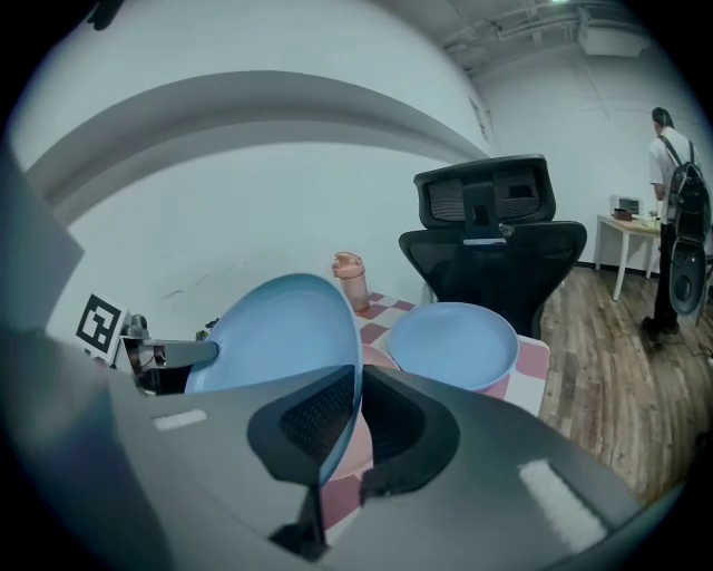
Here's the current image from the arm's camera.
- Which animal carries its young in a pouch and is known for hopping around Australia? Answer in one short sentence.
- The kangaroo carries its young in a pouch and hops.
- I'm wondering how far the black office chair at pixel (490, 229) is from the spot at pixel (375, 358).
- roughly 34.0 cm
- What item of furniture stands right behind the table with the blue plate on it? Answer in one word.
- Chair
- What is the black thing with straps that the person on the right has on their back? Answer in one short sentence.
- It is a backpack.
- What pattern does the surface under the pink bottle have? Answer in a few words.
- Pink and white checks
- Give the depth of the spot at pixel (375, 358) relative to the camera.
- It's 29.0 cm away.
